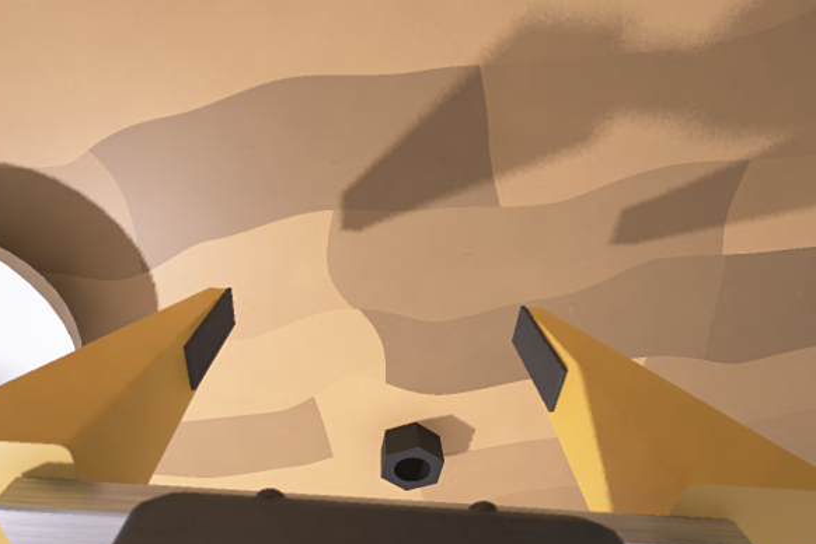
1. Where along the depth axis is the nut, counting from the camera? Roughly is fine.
21 centimeters
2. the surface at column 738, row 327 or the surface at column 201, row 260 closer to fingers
the surface at column 201, row 260
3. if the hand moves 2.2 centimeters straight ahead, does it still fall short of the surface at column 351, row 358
yep
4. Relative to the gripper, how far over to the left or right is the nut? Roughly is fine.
right: 2 centimeters
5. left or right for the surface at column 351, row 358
left
